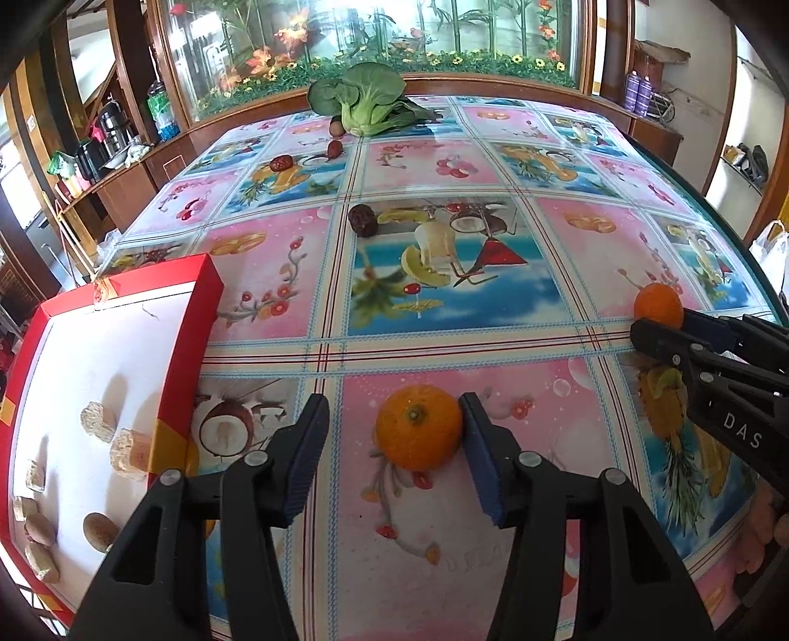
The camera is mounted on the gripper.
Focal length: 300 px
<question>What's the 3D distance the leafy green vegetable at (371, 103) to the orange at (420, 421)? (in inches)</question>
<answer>roughly 14.5 inches</answer>
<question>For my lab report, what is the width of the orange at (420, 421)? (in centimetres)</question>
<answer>Approximately 3.1 centimetres.</answer>
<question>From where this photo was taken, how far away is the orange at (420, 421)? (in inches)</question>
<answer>It's 3.8 inches away.</answer>
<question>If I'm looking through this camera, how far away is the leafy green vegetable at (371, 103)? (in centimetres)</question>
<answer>Depth: 30.0 centimetres.</answer>
